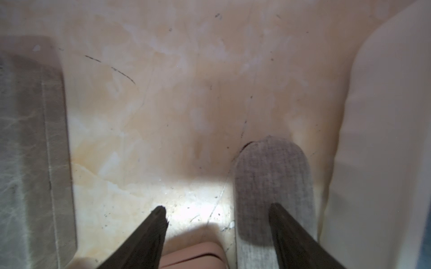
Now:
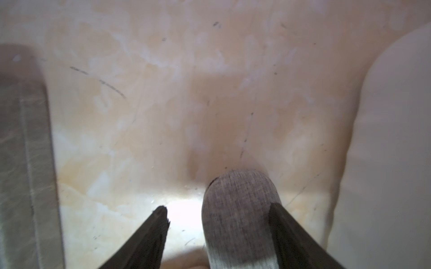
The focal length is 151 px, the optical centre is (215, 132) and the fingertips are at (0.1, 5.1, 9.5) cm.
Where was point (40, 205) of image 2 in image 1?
[57, 182]
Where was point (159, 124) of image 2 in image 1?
[165, 107]
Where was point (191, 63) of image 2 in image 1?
[195, 51]
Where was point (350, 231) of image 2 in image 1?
[345, 201]
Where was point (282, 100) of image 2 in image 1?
[279, 83]
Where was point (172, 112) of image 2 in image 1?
[178, 96]
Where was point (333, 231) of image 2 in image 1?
[328, 205]
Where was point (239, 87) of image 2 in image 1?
[239, 72]
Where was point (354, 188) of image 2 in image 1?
[348, 162]
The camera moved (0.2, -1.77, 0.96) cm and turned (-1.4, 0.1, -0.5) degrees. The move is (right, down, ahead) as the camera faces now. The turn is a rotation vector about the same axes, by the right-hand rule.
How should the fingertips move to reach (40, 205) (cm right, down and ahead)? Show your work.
In image 1: (57, 182)
Lens distortion: small
With the camera's turn undone = (57, 182) rotated by (1.4, -0.1, 0.5) degrees = (57, 177)
Parallax in y = 177 − 205 = -28 px
Pixels from centre = 177 − 132 = 45 px
Depth = (focal length × move down − pixels from centre × move ahead) / parallax = (151 × (-1.77) − 45 × 0.96) / (-28) = (-267.27 − 43.2) / (-28) = -310.47 / (-28) = 11.1 cm
Right of the camera ≈ -12.9 cm
Down from the camera ≈ 5.0 cm
From the fingertips = (right, down, depth) − fingertips = (-12.9, 5.0, 11.1) − (0.1, 5.1, 9.5) = (-13.0, -0.1, 1.6) cm
Between the fingers? no
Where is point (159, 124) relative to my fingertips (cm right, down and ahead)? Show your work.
In image 1: (165, 107)
Lens distortion: small
With the camera's turn undone = (165, 107) rotated by (1.4, -0.1, 0.5) degrees = (165, 103)
Parallax in y = 103 − 124 = -21 px
Pixels from centre = 103 − 132 = -29 px
Depth = (focal length × move down − pixels from centre × move ahead) / parallax = (151 × (-1.77) − (-29) × 0.96) / (-21) = (-267.27 − (-27.84)) / (-21) = -239.43 / (-21) = 11.4 cm
Right of the camera = (x − centre x) × depth / focal length = (159 − 215) × 11.4 / 151 = -4.2 cm
Down from the camera = (y − centre y) × depth / focal length = (124 − 132) × 11.4 / 151 = -0.6 cm
From the fingertips = (right, down, depth) − fingertips = (-4.2, -0.6, 11.4) − (0.1, 5.1, 9.5) = (-4.3, -5.7, 1.9) cm
Between the fingers? no
